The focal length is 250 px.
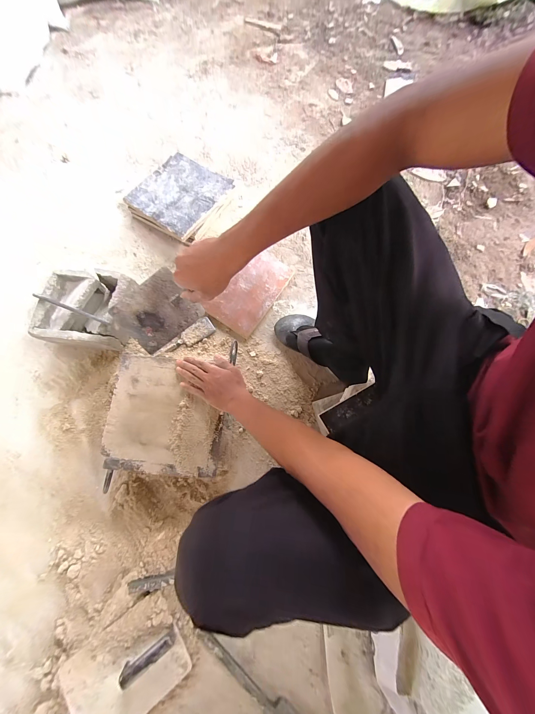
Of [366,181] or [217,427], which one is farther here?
[217,427]

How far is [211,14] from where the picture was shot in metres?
0.998

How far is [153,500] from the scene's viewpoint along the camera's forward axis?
606 mm

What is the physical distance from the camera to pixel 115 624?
530 mm

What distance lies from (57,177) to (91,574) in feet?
3.808

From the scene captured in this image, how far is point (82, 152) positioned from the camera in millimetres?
843

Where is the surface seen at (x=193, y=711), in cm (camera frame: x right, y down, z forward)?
(-15.5, 74.7, 52.7)

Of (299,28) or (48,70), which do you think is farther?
(299,28)

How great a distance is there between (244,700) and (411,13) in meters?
2.438

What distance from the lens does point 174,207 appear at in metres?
0.745

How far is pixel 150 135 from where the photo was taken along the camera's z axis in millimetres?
853

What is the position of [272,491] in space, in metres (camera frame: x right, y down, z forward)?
(0.007, 0.168, 0.314)

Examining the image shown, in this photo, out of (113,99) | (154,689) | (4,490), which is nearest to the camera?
(154,689)

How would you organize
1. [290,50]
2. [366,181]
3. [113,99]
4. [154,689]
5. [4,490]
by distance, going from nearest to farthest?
[366,181], [154,689], [4,490], [113,99], [290,50]

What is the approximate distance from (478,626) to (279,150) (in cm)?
114.1

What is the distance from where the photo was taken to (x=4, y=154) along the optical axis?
82.9 cm

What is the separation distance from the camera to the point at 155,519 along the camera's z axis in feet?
1.934

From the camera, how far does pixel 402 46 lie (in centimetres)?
105.4

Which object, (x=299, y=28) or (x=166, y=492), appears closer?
(x=166, y=492)

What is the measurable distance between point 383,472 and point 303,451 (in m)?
0.090

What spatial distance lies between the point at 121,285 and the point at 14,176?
618 mm

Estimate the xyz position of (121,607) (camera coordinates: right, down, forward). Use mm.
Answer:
(-319, 546, 545)

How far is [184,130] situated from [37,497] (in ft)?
3.945
